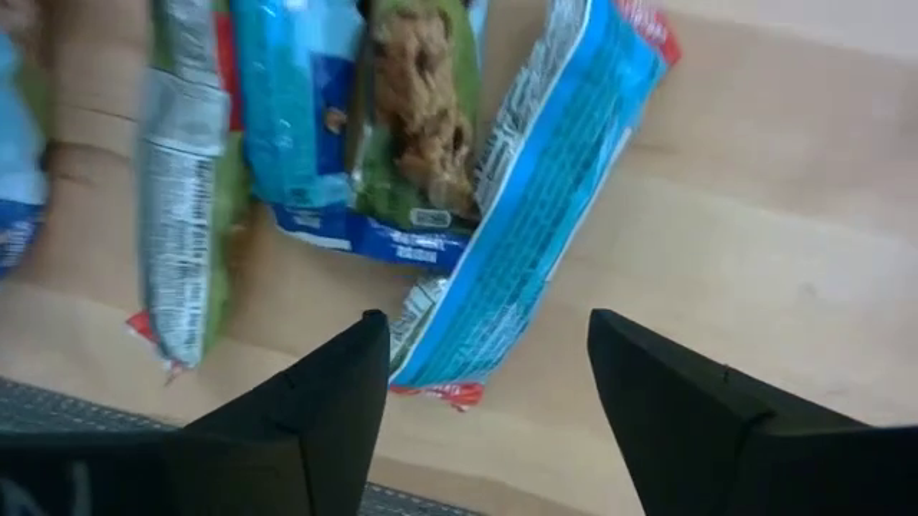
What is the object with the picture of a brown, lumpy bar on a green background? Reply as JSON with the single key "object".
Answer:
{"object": "wrapped snack bar"}
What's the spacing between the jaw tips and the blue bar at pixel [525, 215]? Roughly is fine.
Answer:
3 centimeters
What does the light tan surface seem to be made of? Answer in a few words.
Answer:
Light-coloured wood
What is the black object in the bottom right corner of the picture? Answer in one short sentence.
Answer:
It is one of the gripper's fingers.
